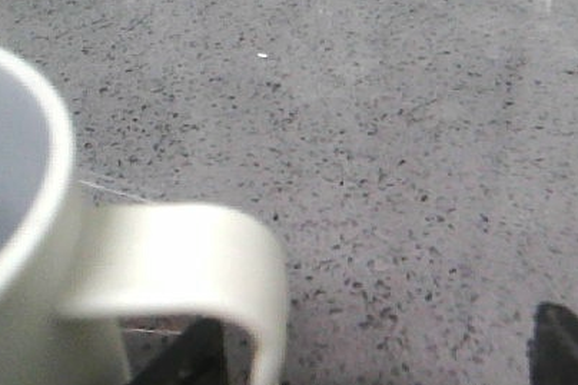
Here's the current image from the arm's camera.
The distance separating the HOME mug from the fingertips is 2.4 inches.
